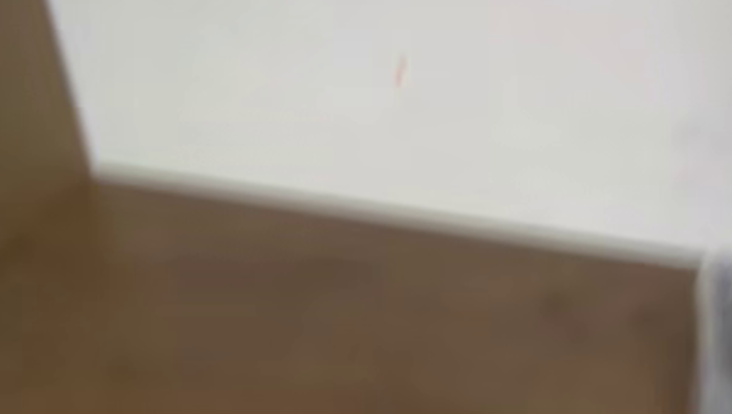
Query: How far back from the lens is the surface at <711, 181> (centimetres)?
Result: 70.1 centimetres
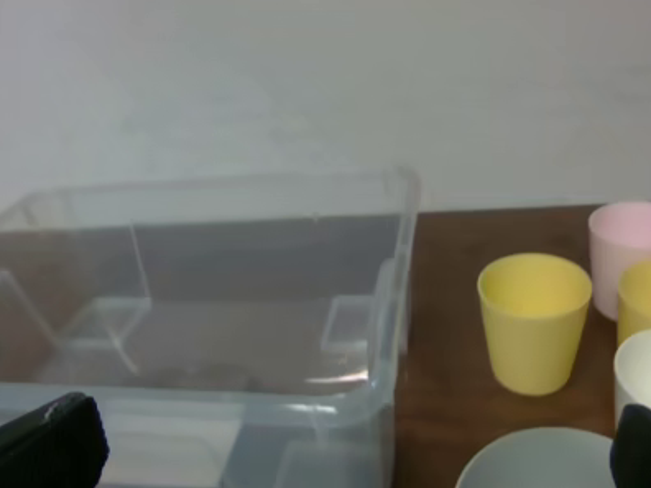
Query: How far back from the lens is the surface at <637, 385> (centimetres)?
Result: 30.9 centimetres
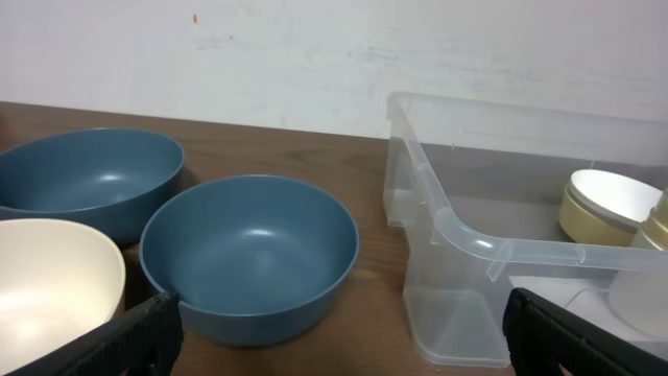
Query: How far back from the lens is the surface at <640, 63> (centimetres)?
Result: 54.5 centimetres
